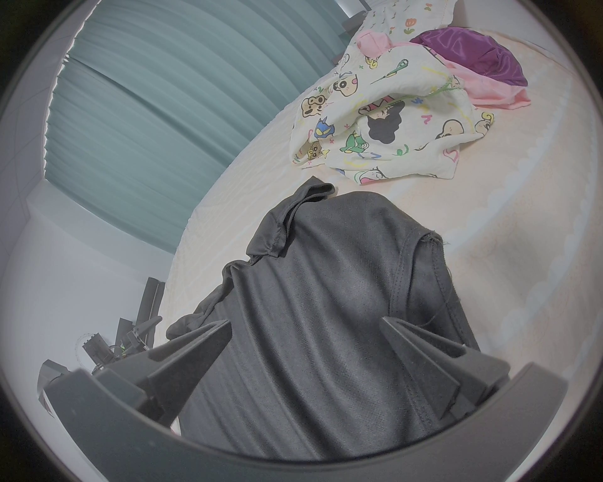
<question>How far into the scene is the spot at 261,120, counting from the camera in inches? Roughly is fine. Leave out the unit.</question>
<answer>45</answer>
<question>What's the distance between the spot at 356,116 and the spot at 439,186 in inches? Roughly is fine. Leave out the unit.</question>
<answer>5</answer>
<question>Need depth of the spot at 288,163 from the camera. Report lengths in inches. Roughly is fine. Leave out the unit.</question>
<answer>14</answer>
